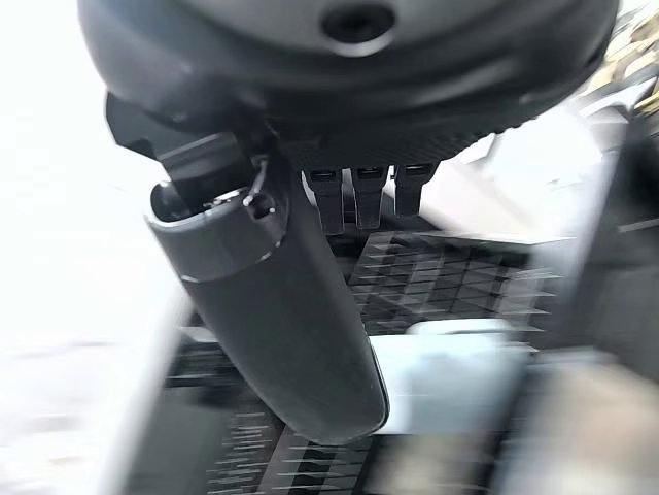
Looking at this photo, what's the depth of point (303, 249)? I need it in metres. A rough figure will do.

0.07 metres

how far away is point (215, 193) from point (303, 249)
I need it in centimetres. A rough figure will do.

2 centimetres

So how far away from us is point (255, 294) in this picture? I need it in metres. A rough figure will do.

0.07 metres

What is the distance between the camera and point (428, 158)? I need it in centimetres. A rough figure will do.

7 centimetres

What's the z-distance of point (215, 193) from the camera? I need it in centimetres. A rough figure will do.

6 centimetres

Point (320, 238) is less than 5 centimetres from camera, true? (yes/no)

no

